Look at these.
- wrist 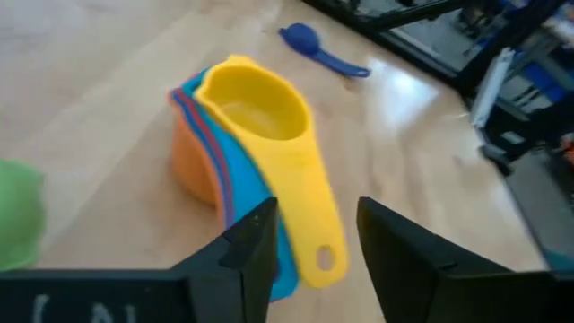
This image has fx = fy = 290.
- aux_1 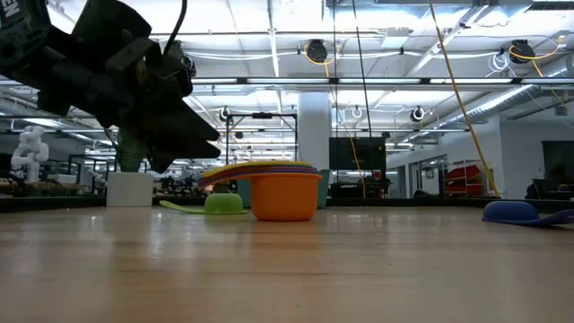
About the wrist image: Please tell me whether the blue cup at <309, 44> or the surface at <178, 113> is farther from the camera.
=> The blue cup at <309, 44>
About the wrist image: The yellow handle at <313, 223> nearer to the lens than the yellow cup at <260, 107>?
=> Yes
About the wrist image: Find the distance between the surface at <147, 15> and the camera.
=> Roughly 0.283m
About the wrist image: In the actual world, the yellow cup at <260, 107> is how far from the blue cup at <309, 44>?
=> Roughly 0.220m
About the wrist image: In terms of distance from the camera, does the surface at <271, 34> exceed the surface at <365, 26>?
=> No
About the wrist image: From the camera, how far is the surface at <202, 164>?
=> Roughly 0.156m
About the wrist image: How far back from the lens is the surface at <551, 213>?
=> Roughly 2.306m
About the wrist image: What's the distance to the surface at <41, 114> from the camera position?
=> Roughly 0.173m
